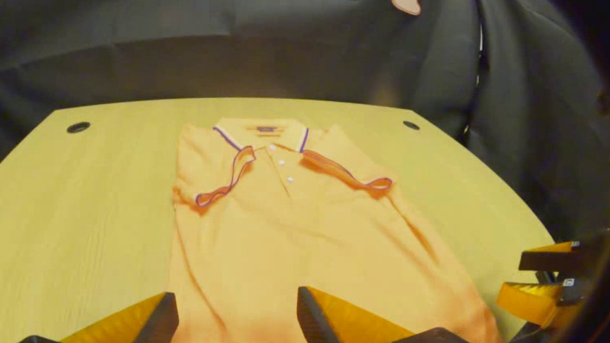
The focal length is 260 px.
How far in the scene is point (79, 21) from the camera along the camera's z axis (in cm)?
35.6

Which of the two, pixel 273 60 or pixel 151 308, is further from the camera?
pixel 273 60

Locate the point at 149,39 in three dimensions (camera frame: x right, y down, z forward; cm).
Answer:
(-35.7, -38.4, 47.8)

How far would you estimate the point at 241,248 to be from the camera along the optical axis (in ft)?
0.788

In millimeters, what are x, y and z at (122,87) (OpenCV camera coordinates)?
(-461, -262, 518)

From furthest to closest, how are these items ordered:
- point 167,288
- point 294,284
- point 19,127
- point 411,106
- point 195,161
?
1. point 411,106
2. point 19,127
3. point 195,161
4. point 294,284
5. point 167,288

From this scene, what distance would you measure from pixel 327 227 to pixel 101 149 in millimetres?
382

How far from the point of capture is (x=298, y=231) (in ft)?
0.905

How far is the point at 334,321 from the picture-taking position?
0.102 meters

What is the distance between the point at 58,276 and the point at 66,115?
52.6cm

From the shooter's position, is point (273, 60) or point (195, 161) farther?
point (273, 60)

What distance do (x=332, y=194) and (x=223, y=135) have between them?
0.699 ft

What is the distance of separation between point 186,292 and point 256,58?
2.074 ft

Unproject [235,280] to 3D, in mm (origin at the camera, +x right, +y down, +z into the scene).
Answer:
(-58, 112, 207)

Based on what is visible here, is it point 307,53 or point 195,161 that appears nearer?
point 195,161

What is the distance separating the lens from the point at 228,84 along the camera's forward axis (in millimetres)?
631

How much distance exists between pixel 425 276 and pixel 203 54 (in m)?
0.681

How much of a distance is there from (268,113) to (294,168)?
0.831ft

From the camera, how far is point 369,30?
0.672 m

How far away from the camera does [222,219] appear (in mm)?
265

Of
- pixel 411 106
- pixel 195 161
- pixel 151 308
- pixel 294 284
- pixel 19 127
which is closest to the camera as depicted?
pixel 151 308

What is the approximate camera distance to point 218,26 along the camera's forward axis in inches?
20.77

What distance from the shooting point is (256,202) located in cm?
30.0
